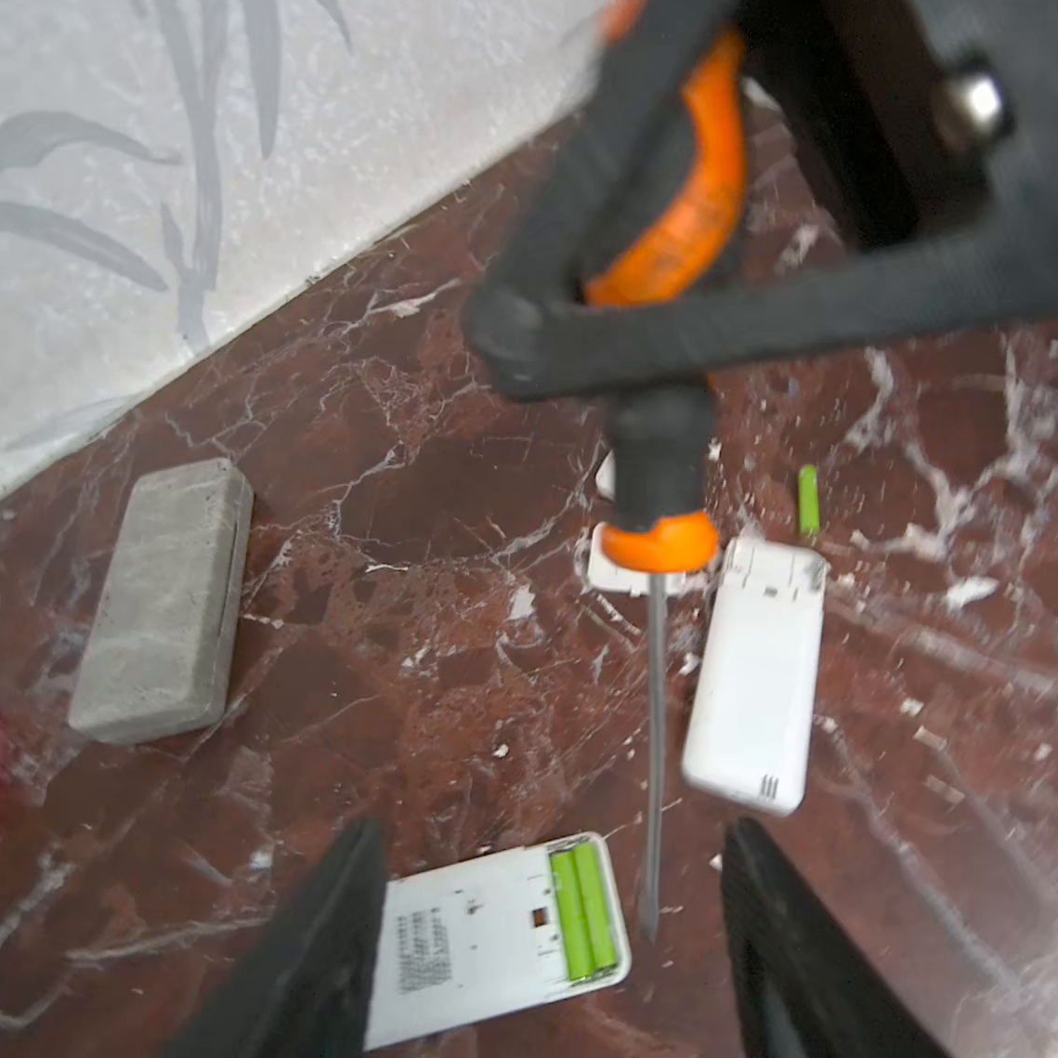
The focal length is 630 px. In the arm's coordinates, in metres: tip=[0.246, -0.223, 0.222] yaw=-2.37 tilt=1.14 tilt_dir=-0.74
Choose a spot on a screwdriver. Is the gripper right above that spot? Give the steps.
Screwdriver: pixel (666, 235)
Spot straight below the gripper: (610, 968)
Error right in the picture ~ 0.023 m
Error up in the picture ~ 0.060 m
Picture right, in the arm's axes = (cos(yaw), sin(yaw)) = (cos(-2.37), sin(-2.37)) = (-0.717, -0.697)
Picture up, in the arm's axes = (-sin(yaw), cos(yaw)) = (0.697, -0.717)
Move = error right * picture right + error up * picture up = 0.023 * (-0.717, -0.697) + 0.060 * (0.697, -0.717) = (0.025, -0.059) m
Goal = tip + move = (0.246, -0.223) + (0.025, -0.059) = (0.271, -0.282) m
Distance to move = sqrt(0.025**2 + (-0.059)**2) = 0.064 m
Lined up (within 0.02 m)? 0.064 >= 0.02, so no
